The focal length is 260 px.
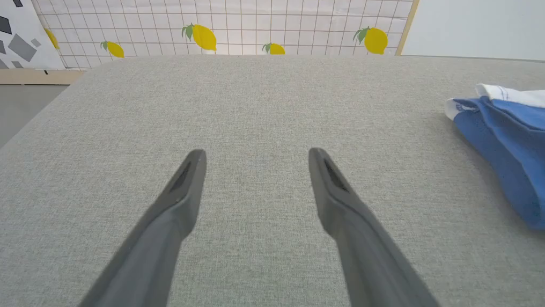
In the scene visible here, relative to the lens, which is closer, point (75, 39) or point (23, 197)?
point (23, 197)

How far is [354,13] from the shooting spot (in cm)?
82.1

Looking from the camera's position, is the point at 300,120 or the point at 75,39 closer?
the point at 300,120

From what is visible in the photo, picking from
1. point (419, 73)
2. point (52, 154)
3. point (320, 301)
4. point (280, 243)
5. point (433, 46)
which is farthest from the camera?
point (433, 46)

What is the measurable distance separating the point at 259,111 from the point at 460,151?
0.20m

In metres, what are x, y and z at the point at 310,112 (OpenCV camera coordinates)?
(0.041, -0.045, 0.288)

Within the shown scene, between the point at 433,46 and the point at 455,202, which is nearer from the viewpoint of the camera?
the point at 455,202

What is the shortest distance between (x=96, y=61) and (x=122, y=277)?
110.1 cm

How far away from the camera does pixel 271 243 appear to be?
18.8 cm

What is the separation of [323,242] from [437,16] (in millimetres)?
1177

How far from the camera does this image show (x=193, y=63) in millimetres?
390

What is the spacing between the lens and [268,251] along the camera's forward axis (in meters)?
0.18

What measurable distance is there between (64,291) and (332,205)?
189 millimetres

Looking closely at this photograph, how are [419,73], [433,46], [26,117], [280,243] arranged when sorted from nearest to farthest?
1. [280,243]
2. [419,73]
3. [26,117]
4. [433,46]

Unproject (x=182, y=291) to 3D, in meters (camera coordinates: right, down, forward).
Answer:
(-0.057, 0.088, 0.166)

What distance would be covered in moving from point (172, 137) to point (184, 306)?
6.07 inches

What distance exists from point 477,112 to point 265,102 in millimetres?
199

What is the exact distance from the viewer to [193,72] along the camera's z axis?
14.24 inches

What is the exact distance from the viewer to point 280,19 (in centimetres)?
82.3

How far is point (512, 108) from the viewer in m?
0.23

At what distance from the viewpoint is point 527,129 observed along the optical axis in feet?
0.68

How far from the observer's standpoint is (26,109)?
34.03 inches

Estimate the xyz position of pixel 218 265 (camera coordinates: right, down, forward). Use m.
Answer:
(-0.037, 0.076, 0.177)
